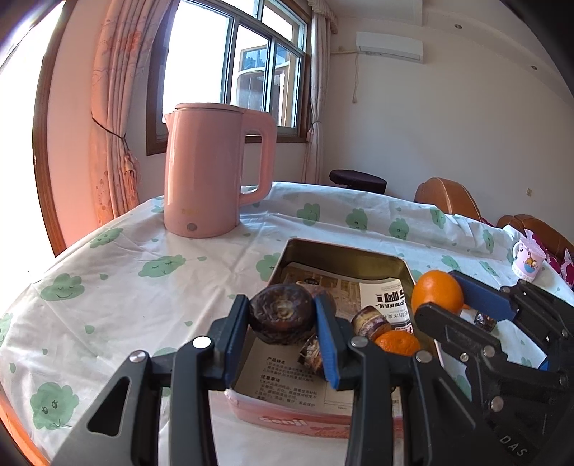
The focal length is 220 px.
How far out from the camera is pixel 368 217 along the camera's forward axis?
410 mm

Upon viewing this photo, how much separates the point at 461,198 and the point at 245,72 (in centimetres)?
178.0

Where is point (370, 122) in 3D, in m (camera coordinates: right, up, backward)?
(1.015, 1.396, -2.055)

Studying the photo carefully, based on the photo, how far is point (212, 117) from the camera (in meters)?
0.267

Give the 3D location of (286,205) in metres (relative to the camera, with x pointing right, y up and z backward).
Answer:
(0.012, 0.079, -0.424)

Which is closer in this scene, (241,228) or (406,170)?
(241,228)

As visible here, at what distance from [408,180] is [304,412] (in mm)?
2625

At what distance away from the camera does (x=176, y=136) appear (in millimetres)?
274

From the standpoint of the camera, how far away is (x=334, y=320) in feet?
0.302

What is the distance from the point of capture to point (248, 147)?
1.456m

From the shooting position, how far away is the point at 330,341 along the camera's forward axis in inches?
3.14

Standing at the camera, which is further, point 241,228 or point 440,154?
point 440,154

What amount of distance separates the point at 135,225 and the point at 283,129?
1954 mm

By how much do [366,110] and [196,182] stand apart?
2493 mm

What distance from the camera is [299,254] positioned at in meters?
0.275

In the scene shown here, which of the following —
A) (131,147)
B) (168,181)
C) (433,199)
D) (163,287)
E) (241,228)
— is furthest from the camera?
(433,199)

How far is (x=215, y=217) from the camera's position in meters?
0.341

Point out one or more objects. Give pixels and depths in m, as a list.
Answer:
- dark brown round fruit (282, 314): 0.105 m
- tin box (344, 256): 0.262 m
- table (118, 272): 0.226 m
- orange (436, 292): 0.095 m
- tangerine (396, 342): 0.143 m
